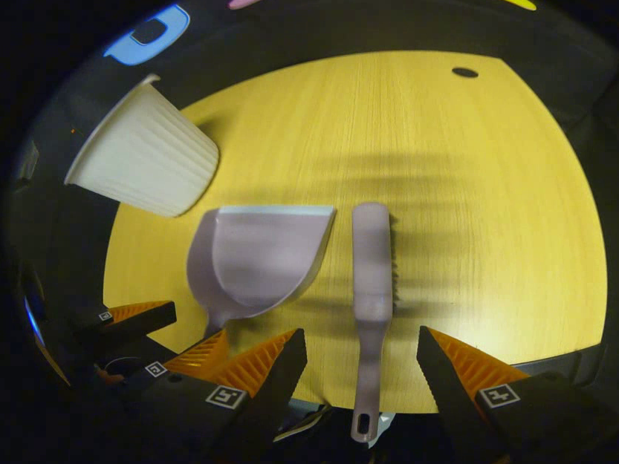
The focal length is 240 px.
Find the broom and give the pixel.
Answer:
(371, 271)

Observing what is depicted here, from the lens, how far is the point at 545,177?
193 mm

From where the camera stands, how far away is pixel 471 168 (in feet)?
0.81

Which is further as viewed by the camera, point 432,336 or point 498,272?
point 498,272

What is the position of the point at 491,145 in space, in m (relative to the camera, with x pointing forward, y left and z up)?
(0.238, -0.241, 0.145)

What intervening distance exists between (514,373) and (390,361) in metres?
0.19

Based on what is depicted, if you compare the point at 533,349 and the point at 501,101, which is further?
the point at 501,101

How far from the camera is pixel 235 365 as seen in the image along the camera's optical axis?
10.4 cm

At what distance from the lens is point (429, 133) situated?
281mm

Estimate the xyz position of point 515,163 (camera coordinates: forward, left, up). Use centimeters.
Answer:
(21.7, -26.5, 11.3)

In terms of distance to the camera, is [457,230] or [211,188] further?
[211,188]

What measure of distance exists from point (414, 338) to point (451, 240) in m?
0.13

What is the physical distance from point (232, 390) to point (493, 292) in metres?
0.27

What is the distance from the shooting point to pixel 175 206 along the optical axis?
0.40 meters

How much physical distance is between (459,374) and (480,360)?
1.8 centimetres

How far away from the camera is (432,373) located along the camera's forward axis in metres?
0.10

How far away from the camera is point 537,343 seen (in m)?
0.15

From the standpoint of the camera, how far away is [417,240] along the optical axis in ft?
0.82
